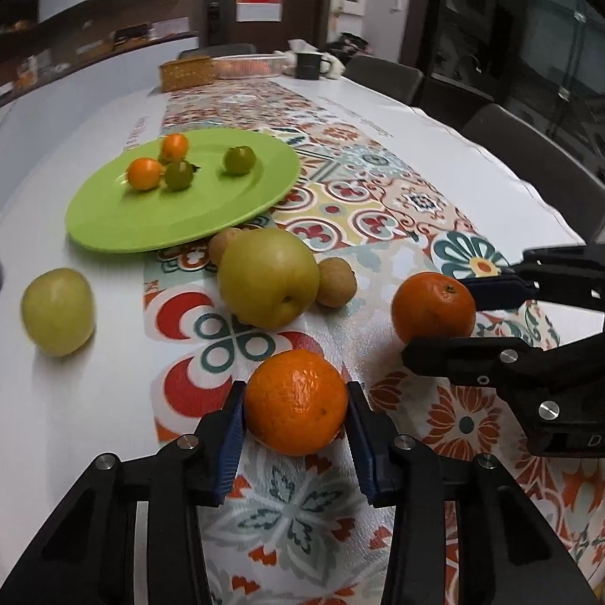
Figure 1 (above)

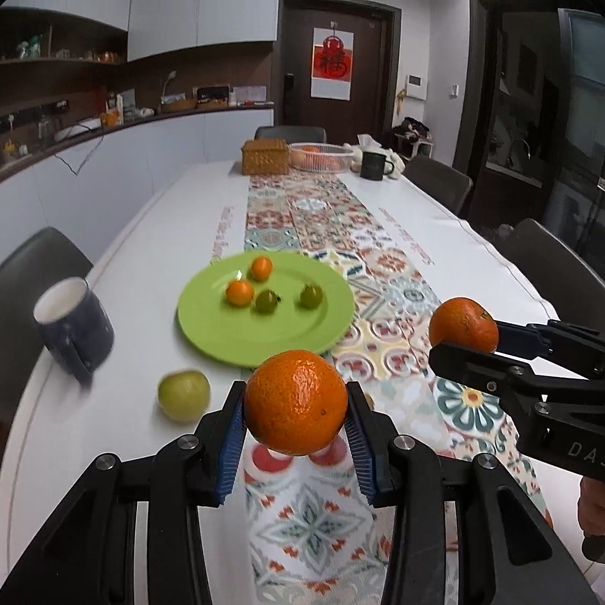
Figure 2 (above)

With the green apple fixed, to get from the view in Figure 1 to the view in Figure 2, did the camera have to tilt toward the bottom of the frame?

no

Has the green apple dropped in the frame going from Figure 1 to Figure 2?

yes

